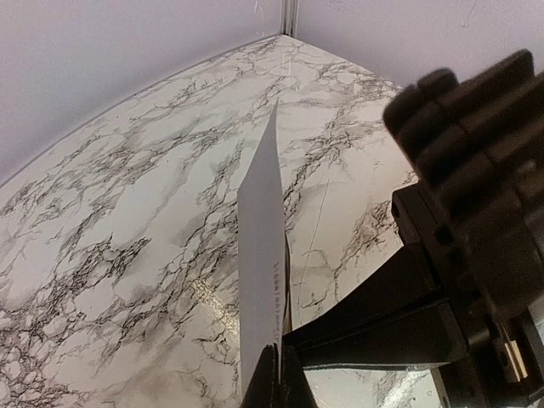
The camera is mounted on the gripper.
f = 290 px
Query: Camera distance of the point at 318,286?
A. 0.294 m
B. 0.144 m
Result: A. 0.294 m
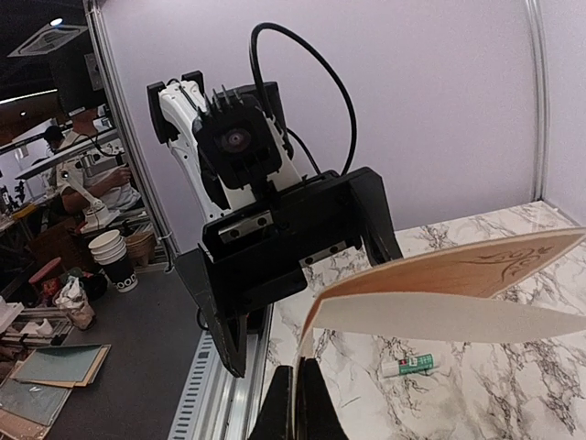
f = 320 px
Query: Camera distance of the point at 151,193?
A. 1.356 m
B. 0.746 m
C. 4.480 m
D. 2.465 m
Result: B. 0.746 m
